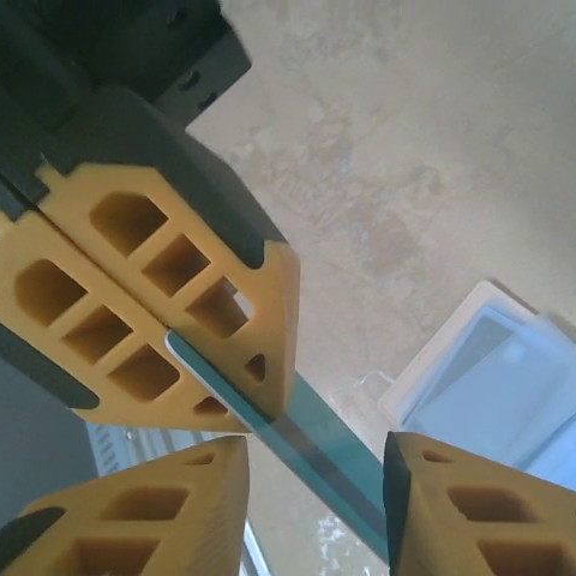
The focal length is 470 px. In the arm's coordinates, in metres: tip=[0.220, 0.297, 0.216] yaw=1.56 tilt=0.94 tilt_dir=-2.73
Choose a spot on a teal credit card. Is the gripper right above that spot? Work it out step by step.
Teal credit card: pixel (310, 438)
Spot straight below the gripper: (323, 455)
Gap right in the image ≈ -0.005 m
Gap up in the image ≈ 0.004 m
Image right, in the arm's axes = (cos(yaw), sin(yaw)) = (cos(1.56), sin(1.56)) = (0.011, 1.000)
Image up, in the arm's axes = (-sin(yaw), cos(yaw)) = (-1.000, 0.011)
Move = gap right × image right + gap up × image up = -0.005 × (0.011, 1.000) + 0.004 × (-1.000, 0.011) = (-0.004, -0.005) m
Target = tip + move = (0.220, 0.297) + (-0.004, -0.005) = (0.216, 0.292) m
Distance to move = √((-0.004)² + (-0.005)²) = 0.006 m
Lined up (within 0.02 m)? 0.006 < 0.02, so yes
